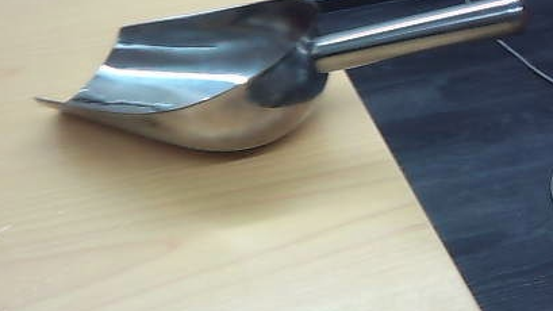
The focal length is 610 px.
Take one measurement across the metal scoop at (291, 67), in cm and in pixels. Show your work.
Actual size ≈ 25.0 cm
Edges: (60, 110), (521, 26)
Size in the image = √((521 - 60)² + (110 - 26)²) = 469 px
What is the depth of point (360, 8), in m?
2.12
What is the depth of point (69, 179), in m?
0.33
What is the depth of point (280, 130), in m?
0.32
